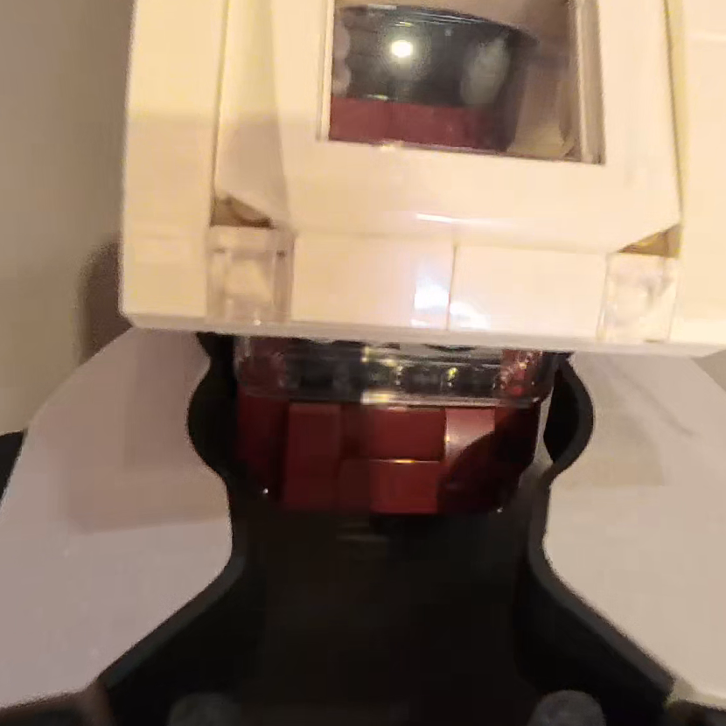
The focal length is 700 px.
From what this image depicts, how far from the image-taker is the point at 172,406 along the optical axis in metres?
0.10

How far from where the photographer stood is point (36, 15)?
0.15 metres

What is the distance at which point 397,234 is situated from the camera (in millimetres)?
68

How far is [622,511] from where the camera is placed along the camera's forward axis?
78 millimetres

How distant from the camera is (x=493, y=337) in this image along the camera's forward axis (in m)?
0.07

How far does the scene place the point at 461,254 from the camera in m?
0.07
